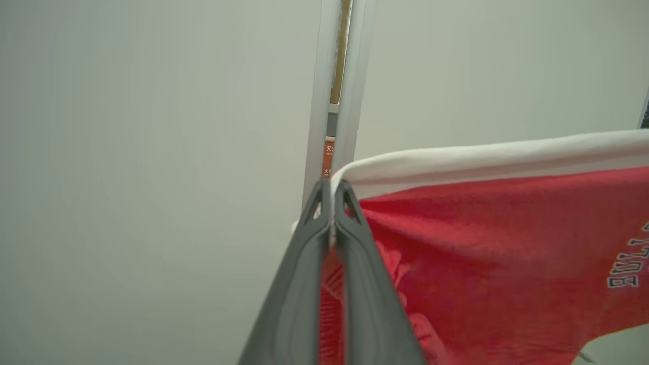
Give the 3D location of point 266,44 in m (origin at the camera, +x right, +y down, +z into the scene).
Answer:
(-0.088, -0.201, 0.380)

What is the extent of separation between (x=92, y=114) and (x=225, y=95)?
189 mm

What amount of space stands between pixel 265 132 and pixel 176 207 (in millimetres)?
191

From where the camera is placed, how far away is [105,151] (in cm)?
35.8

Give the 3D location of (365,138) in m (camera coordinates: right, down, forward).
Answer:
(0.075, -0.064, 0.439)

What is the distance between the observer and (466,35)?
1.454 feet

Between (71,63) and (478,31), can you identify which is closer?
(71,63)

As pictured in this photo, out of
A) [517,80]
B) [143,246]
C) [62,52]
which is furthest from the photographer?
[517,80]

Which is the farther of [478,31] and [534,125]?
[534,125]

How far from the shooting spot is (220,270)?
436mm

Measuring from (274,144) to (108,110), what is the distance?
0.244 meters

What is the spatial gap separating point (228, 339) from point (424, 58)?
0.641 metres

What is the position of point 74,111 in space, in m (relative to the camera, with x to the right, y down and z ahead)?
(-0.357, -0.090, 0.338)

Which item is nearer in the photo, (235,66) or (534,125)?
(235,66)

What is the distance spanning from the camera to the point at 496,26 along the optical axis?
454 millimetres

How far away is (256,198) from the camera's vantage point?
42.6 centimetres

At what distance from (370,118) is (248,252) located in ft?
1.063

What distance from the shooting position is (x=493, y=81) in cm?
47.2

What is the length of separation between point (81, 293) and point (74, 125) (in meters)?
0.277

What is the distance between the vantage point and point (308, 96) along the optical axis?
411 millimetres

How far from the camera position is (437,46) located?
0.435 meters

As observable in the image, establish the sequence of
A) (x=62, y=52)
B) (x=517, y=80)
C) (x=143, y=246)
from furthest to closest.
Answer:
(x=517, y=80)
(x=143, y=246)
(x=62, y=52)

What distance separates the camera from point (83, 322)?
0.398 m
